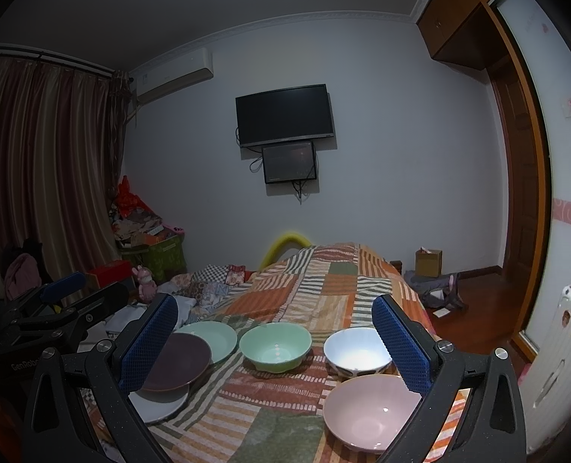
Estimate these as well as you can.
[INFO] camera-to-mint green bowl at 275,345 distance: 0.47 metres.
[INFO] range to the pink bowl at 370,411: 0.26 metres.
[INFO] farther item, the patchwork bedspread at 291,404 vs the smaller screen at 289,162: The smaller screen.
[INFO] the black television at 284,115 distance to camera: 1.61 metres.
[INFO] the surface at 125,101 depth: 1.77 metres.
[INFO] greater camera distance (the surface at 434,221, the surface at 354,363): The surface at 434,221.
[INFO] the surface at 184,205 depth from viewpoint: 1.96 metres.
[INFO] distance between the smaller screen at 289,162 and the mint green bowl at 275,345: 1.43 metres.
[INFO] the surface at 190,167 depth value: 1.88 metres.
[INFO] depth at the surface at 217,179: 1.87 metres.
